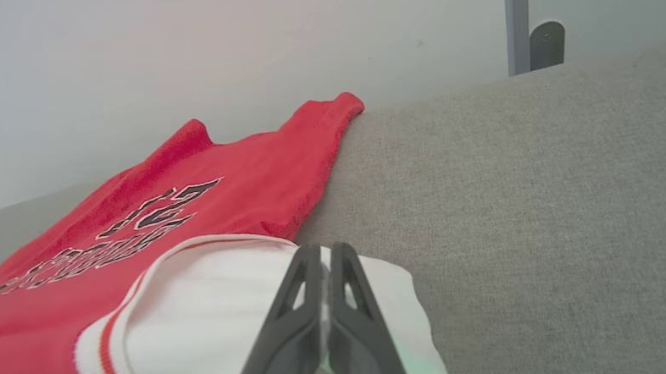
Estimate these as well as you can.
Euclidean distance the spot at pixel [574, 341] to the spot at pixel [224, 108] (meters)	0.543
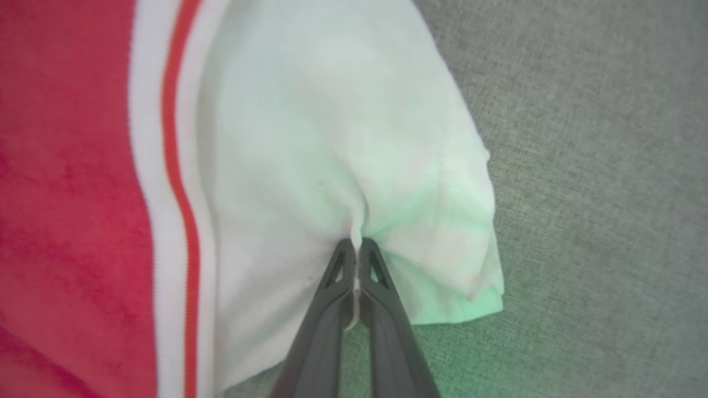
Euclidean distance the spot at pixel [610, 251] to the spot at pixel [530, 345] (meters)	0.045
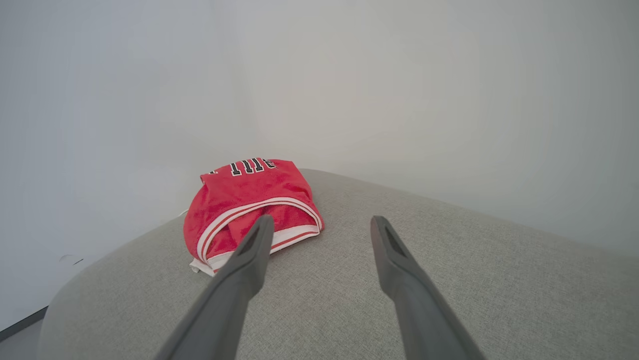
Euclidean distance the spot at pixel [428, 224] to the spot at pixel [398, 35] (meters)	0.408
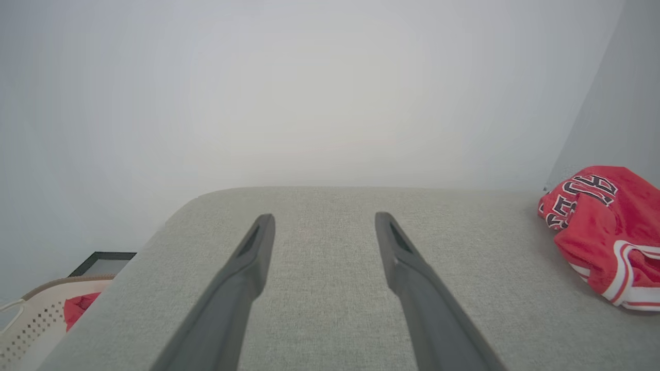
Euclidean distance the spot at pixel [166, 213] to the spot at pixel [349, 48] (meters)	0.674
